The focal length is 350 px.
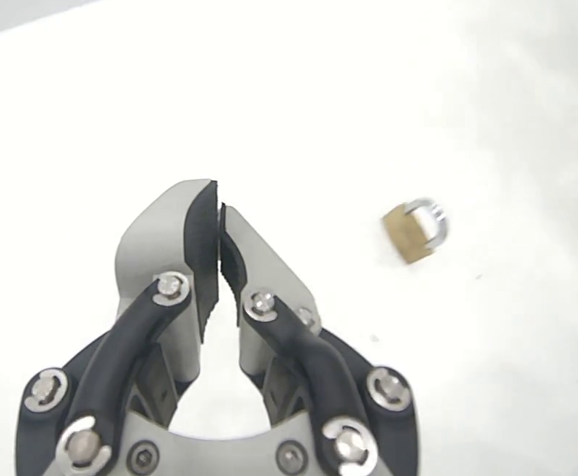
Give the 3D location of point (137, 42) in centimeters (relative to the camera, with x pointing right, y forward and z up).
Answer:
(-15.5, 32.9, 20.4)

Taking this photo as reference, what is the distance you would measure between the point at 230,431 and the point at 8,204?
260 mm

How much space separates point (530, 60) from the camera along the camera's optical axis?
423 mm

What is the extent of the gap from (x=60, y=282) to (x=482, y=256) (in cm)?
36.2

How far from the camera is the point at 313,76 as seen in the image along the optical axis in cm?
35.6

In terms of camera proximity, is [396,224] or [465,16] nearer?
[396,224]

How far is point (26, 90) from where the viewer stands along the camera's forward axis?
0.954ft

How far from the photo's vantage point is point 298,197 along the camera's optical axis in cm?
31.6

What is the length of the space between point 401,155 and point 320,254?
0.430 ft

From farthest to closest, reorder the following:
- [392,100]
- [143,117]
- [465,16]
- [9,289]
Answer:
[465,16] → [392,100] → [143,117] → [9,289]

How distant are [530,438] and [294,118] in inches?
12.85

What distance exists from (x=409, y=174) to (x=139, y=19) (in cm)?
32.4

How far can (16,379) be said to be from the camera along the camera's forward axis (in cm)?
23.1

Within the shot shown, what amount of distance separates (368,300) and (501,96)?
0.28 meters

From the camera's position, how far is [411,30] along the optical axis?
1.309 ft

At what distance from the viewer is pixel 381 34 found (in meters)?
0.39

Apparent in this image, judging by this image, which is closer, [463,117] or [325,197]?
[325,197]

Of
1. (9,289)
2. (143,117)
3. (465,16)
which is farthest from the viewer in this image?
(465,16)

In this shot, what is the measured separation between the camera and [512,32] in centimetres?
43.2

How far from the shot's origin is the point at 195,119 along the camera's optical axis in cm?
31.8

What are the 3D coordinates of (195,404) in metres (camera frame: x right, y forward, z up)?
(-0.068, 0.252, -0.122)

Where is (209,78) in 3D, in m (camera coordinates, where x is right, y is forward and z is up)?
(-0.078, 0.333, 0.161)

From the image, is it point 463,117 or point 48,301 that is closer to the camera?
point 48,301
